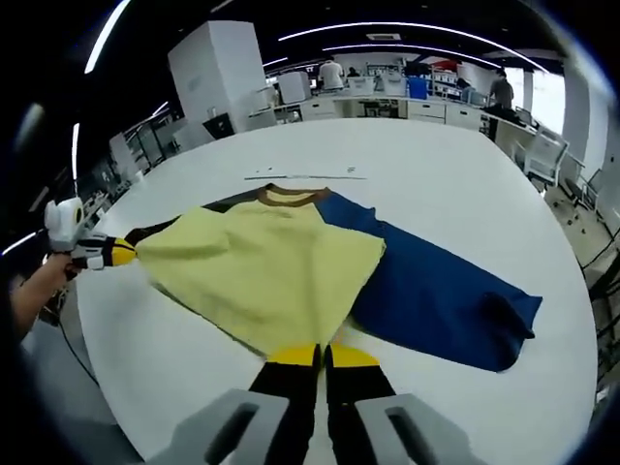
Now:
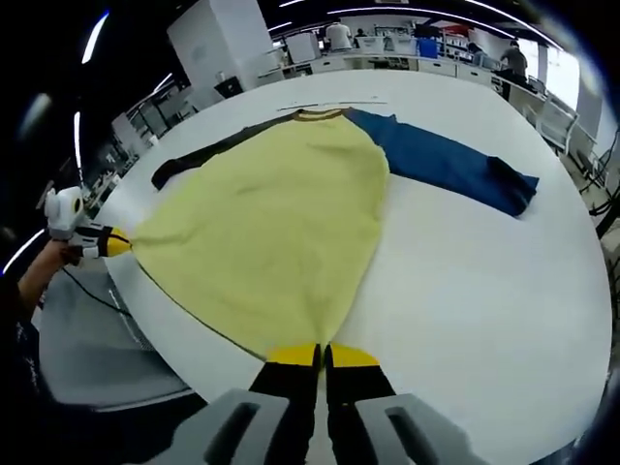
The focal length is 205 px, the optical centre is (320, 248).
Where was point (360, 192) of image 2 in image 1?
hidden
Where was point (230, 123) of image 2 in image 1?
[200, 186]
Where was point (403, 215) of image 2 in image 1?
hidden
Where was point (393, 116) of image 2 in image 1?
[373, 210]
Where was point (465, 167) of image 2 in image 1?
[452, 305]
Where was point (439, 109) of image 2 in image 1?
[431, 187]
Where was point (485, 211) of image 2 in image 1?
[460, 381]
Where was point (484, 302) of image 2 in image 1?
out of view
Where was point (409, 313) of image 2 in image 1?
out of view
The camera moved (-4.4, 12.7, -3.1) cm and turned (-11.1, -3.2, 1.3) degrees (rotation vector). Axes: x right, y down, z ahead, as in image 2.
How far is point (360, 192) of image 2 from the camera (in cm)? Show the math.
Match in image 1: hidden, so can't triangulate
Depth ≈ 20.1 cm
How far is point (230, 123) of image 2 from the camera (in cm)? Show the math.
Match in image 1: (200, 186)
Lens distortion: too large to triangulate
Depth ≈ 52.1 cm
